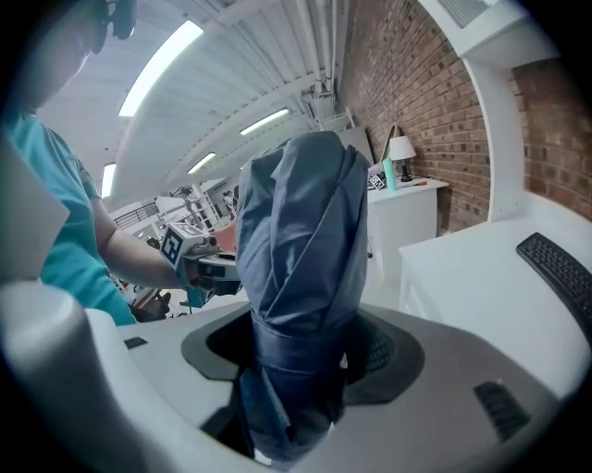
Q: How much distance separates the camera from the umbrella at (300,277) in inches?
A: 2.8 inches
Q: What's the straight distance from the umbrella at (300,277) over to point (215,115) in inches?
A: 135.6 inches
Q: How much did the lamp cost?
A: I can't tell the lamp's price from a photo.
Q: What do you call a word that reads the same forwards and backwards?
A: It's called a palindrome, like "level".
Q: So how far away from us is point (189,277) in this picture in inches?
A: 7.8 inches
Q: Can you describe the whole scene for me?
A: A folded dark blue umbrella stands upright in front of the camera, with parts of a pale gripper around it. A person in a teal shirt is on the left, holding a device with a black-and-white square marker. Behind them is a bright room with strip lights on the ceiling, a brick wall, white furniture, a lamp and a keyboard.
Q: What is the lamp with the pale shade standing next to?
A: A brick wall.
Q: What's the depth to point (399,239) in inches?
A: 34.3 inches
